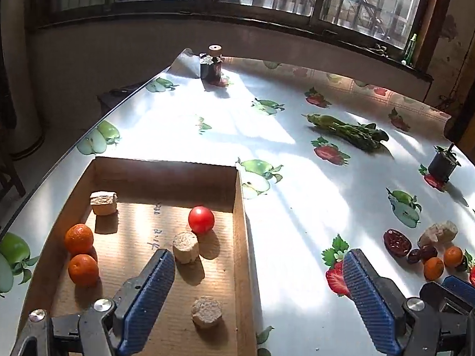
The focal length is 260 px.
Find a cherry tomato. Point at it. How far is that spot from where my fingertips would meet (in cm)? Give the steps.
Where the fingertips would meet: pixel (259, 249), depth ≈ 13.1 cm
Cherry tomato: pixel (201, 218), depth ≈ 26.8 cm
Forward = object depth − fingertip depth = 26.8 − 13.1 = 13.7 cm
Right of the fingertips ≈ -6.2 cm
Down from the fingertips ≈ 0.4 cm
Straight-line distance = √(forward² + right² + down²) = √(13.7² + (-6.2)² + 0.4²) = 15.0 cm
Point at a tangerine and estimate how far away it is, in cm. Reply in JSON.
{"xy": [79, 239], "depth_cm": 21.0}
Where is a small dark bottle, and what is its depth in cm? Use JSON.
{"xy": [444, 162], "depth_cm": 46.2}
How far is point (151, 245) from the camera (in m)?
0.26
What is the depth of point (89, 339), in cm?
5.5
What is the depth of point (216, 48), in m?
0.59
